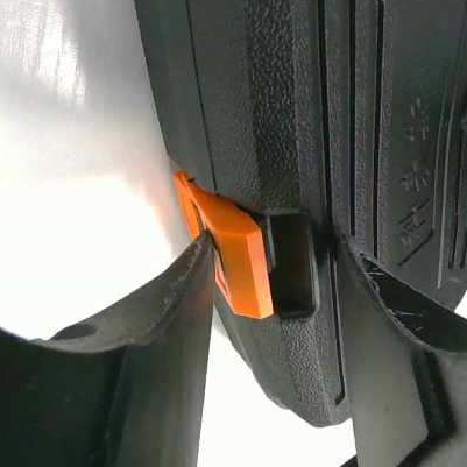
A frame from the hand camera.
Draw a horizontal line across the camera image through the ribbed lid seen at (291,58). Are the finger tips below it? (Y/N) Y
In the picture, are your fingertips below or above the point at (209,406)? above
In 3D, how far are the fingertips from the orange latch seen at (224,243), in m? 0.019 m
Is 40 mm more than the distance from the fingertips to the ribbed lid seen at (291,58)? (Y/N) N
